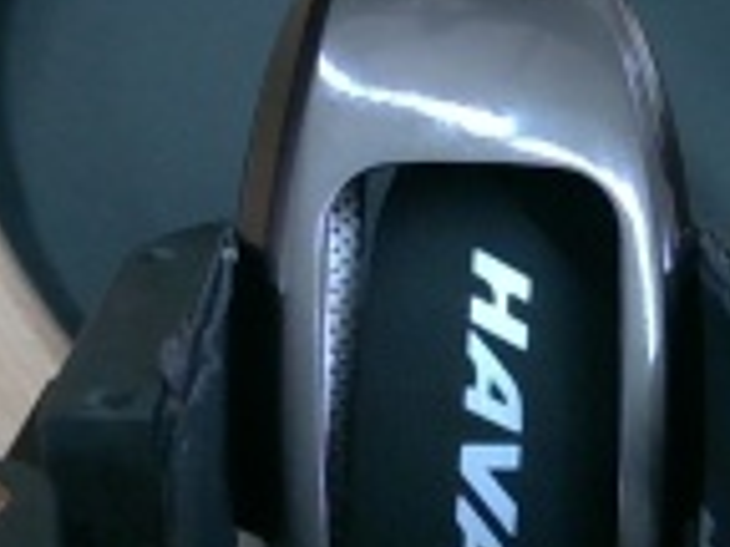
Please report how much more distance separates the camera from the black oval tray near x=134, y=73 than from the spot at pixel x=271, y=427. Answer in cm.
approximately 10.4 centimeters
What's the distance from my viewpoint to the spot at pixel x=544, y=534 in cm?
approximately 8.6 centimeters
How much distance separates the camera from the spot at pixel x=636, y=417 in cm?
approximately 8.4 centimeters
